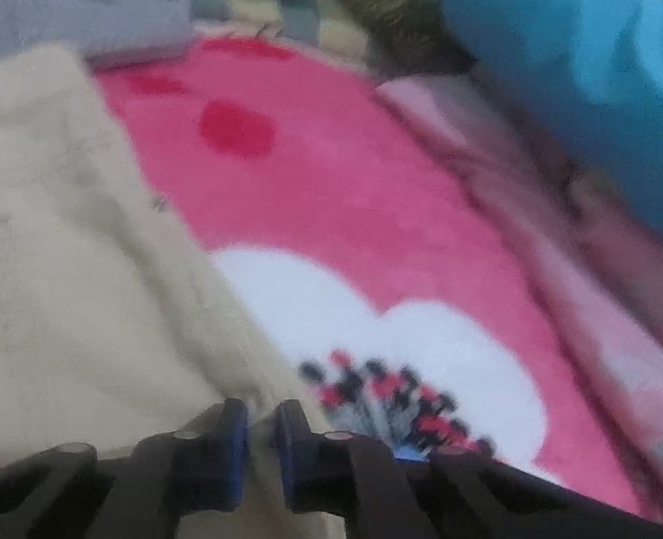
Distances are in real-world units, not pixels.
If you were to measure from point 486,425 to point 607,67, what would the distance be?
24.9 centimetres

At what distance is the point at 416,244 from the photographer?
1.041ft

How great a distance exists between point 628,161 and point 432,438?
23.2 cm

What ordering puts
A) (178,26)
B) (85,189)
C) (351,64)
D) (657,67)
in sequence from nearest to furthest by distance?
1. (85,189)
2. (657,67)
3. (178,26)
4. (351,64)

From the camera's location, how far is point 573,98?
32.5 centimetres

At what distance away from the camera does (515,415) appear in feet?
0.853

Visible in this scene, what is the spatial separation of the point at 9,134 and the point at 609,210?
0.377 meters

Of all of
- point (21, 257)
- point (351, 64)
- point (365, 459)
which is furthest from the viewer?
point (351, 64)

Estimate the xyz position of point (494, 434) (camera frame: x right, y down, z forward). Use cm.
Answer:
(8.4, 8.1, 24.4)

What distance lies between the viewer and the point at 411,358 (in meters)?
0.251

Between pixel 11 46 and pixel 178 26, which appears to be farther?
pixel 178 26

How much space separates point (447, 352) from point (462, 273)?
0.233ft

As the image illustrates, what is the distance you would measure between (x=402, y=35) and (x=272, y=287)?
1.154 feet

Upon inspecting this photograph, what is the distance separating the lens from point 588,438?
0.277 metres

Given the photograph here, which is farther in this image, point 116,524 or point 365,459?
point 365,459

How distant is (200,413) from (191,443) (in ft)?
0.149

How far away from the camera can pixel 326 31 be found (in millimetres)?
450

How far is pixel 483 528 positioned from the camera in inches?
2.47

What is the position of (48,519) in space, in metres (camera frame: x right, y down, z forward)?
(-0.037, 0.033, 0.056)

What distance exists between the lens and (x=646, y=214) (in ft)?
1.022

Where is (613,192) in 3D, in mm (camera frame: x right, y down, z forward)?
(208, -57, 337)

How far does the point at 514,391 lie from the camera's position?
27.2 centimetres

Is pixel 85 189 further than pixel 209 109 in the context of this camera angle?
No
